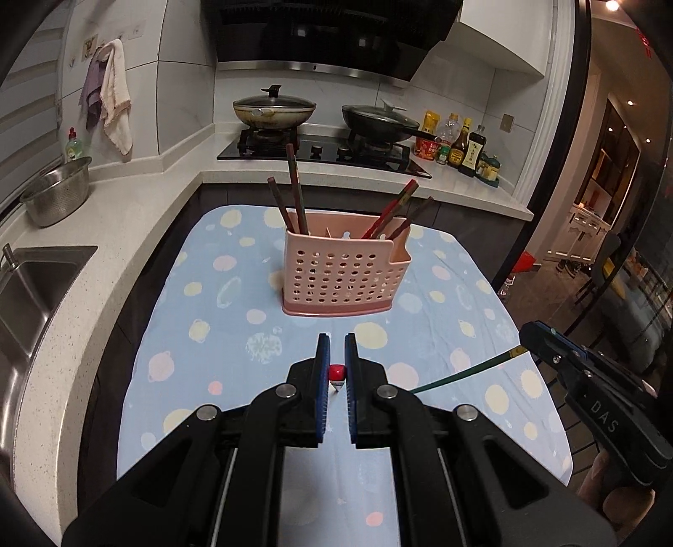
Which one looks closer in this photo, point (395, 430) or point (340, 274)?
point (395, 430)

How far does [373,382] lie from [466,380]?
0.35 metres

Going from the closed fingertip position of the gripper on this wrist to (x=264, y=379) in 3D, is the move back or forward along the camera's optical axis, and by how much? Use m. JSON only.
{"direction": "forward", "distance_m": 0.174}

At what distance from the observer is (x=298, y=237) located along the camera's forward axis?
0.30 meters

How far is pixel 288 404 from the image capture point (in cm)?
7.4

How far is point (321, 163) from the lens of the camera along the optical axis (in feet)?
2.60

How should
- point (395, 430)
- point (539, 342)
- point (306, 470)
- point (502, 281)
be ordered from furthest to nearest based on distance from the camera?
point (502, 281) → point (306, 470) → point (539, 342) → point (395, 430)

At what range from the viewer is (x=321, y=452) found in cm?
24.6

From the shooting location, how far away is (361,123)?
2.819 feet

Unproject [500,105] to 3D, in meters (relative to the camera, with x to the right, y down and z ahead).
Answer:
(0.894, -0.912, 0.977)

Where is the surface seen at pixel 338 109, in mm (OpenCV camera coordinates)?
(10, -802, 1089)

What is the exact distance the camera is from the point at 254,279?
1.423ft

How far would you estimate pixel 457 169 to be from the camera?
1.14 metres

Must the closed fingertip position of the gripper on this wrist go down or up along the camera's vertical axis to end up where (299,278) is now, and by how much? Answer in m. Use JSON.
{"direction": "up", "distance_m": 0.027}

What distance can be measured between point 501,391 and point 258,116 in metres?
0.99

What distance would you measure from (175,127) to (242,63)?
1.600ft

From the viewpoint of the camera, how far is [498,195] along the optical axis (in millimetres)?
973

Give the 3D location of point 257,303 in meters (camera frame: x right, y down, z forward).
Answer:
(-0.126, 0.048, 0.396)

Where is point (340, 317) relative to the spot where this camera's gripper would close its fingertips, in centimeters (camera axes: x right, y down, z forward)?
(0.7, 3.6, 27.8)

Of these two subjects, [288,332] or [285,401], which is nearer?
[285,401]

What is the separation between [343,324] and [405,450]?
0.35 m

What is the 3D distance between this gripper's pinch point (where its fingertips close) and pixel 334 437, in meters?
0.21

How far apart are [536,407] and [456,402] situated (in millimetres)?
183

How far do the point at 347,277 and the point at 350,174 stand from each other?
499mm

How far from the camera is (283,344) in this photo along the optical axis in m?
0.35

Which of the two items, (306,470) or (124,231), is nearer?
(306,470)

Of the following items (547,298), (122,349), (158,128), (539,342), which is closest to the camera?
(539,342)
